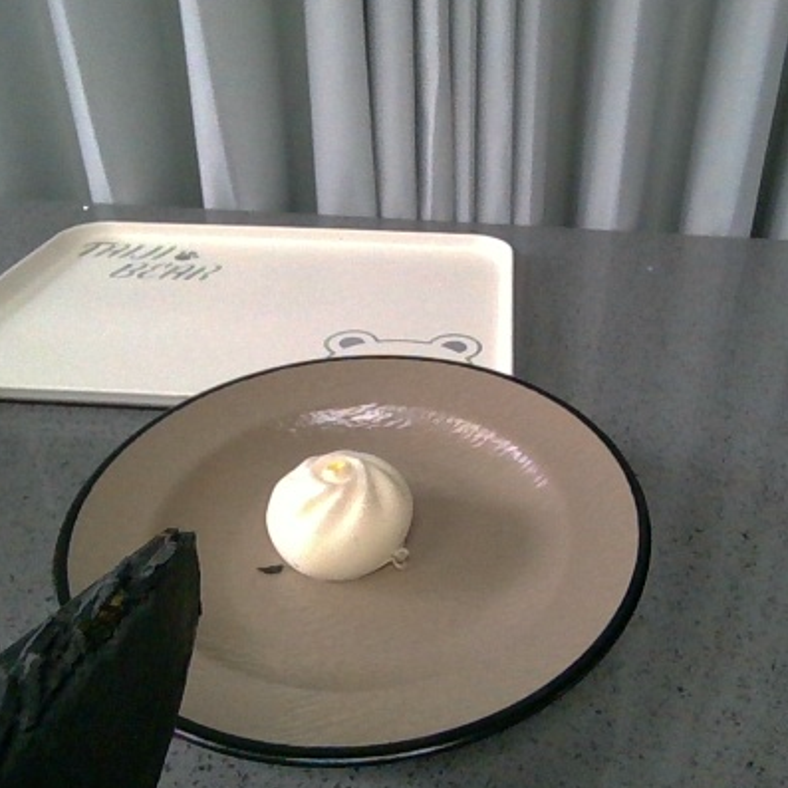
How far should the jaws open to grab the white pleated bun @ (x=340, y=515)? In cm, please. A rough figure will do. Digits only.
6
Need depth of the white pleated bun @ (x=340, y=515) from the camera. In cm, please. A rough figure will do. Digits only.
30
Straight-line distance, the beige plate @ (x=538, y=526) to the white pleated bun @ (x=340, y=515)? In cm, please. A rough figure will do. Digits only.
8
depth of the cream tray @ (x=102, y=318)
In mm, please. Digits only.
547
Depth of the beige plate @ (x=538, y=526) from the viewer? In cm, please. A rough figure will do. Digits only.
33
